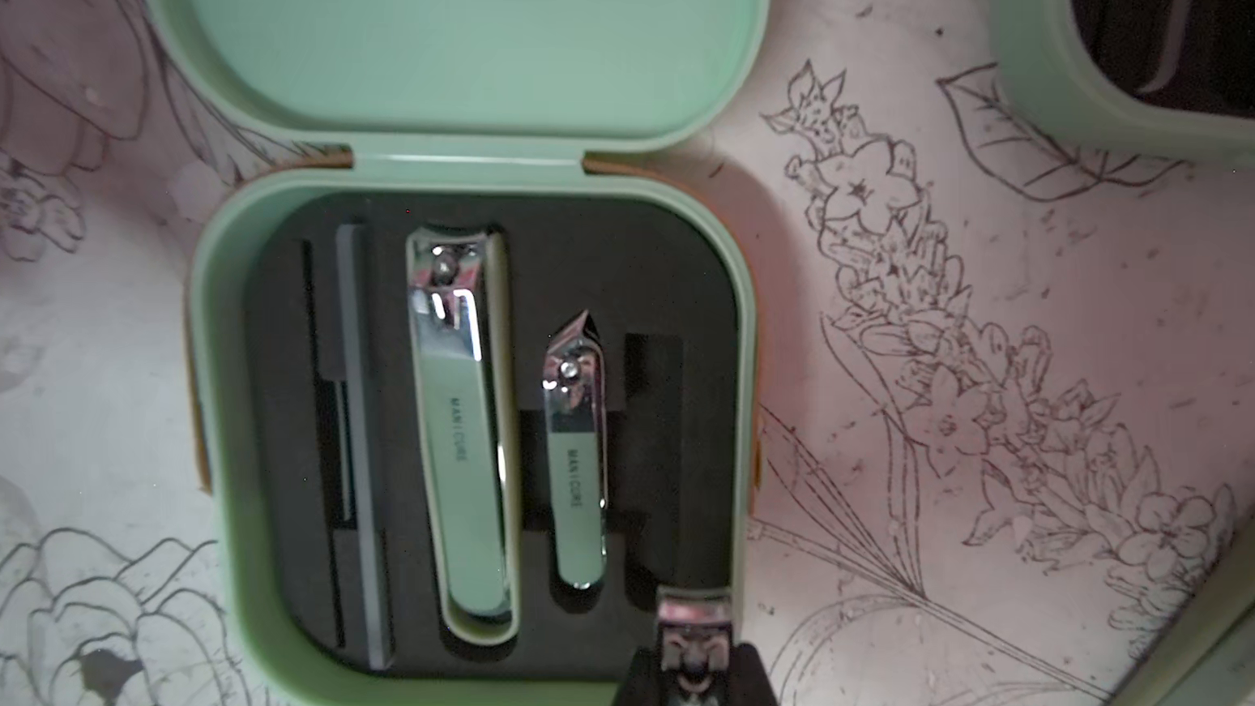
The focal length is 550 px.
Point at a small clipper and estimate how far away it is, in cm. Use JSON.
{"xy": [571, 367], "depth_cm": 11.0}
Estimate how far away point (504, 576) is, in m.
0.120
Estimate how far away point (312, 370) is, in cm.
11.1
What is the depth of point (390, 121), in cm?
10.3
